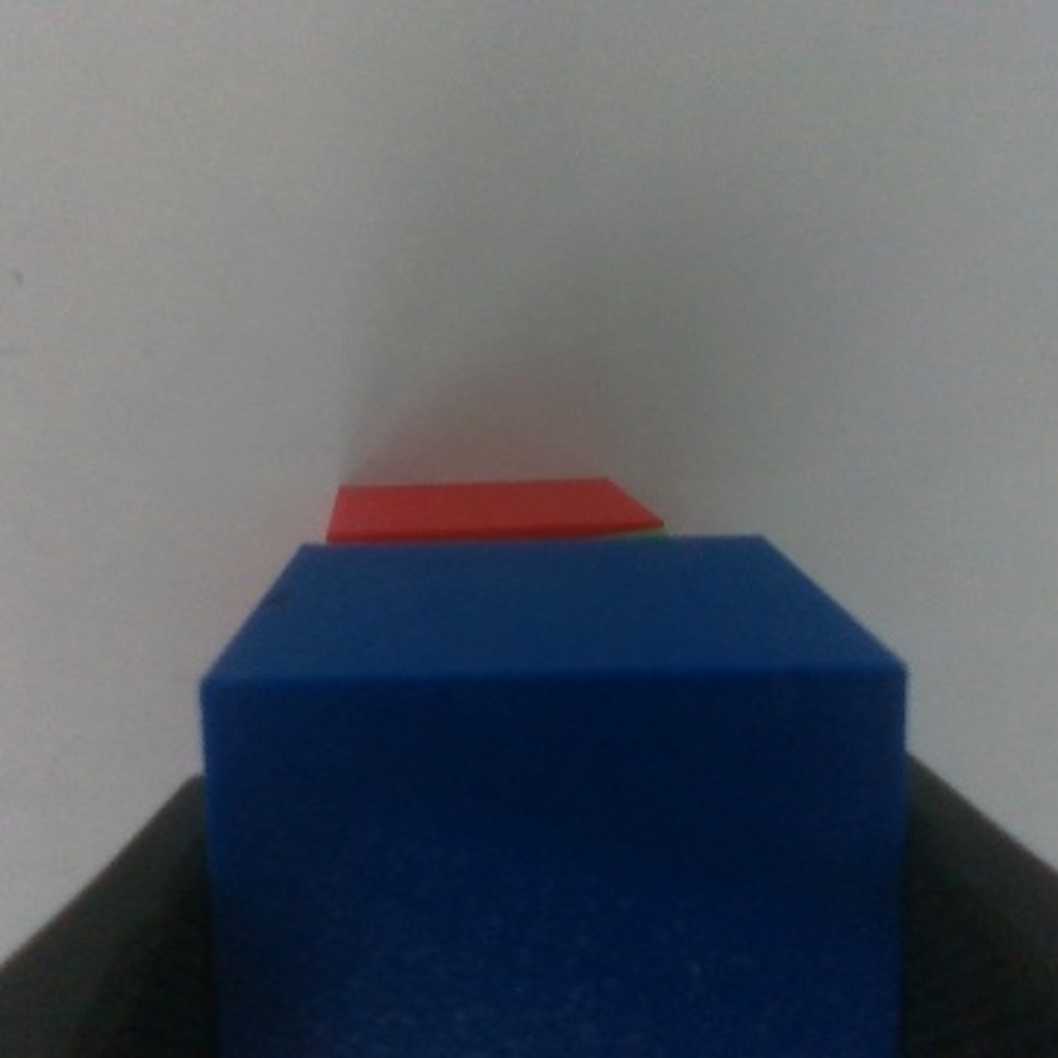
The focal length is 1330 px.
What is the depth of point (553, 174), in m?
0.23
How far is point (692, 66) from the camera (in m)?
0.23
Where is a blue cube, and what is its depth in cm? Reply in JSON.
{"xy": [556, 739], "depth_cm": 9.1}
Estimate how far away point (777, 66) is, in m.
0.23
